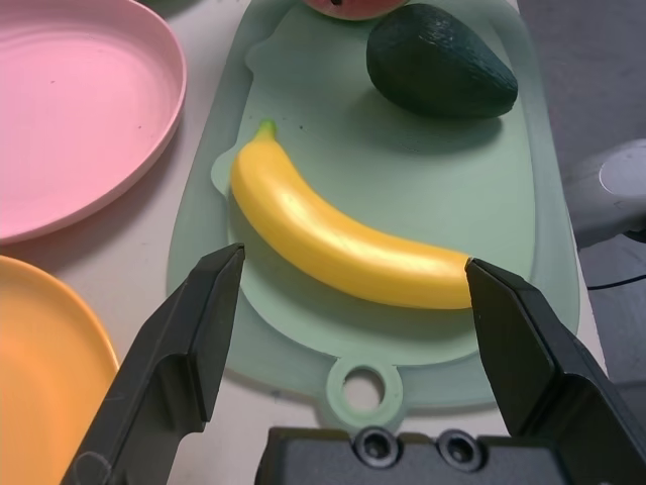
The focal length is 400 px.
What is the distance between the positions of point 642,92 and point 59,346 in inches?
57.76

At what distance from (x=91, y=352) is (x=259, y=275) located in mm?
84

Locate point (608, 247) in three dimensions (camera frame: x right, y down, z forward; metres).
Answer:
(0.666, 0.003, 0.918)

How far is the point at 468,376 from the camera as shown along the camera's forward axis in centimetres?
18.8

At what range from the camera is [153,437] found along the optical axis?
7.4 cm

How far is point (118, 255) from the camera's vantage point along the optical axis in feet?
0.71

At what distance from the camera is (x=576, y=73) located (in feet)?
3.80

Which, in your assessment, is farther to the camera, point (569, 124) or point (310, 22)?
point (569, 124)

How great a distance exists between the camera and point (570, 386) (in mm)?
78

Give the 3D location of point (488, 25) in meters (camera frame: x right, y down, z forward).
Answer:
(0.126, -0.167, 0.300)

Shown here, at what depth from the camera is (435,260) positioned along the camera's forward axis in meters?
0.18

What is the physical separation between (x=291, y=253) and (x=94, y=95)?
0.597 ft

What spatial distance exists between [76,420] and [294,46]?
0.869ft

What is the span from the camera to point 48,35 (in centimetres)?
27.9

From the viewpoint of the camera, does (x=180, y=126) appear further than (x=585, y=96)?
No

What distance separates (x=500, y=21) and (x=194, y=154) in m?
0.25

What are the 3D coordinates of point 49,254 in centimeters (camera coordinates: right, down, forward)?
(-14.7, 0.4, 21.5)

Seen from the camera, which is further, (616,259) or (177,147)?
(616,259)

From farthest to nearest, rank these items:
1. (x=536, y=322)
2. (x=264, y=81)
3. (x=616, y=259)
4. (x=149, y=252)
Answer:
(x=616, y=259)
(x=264, y=81)
(x=149, y=252)
(x=536, y=322)

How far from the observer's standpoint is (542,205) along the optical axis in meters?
0.23

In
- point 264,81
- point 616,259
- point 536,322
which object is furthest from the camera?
point 616,259

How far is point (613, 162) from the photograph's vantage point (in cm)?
44.4

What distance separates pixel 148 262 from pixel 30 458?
0.319 feet
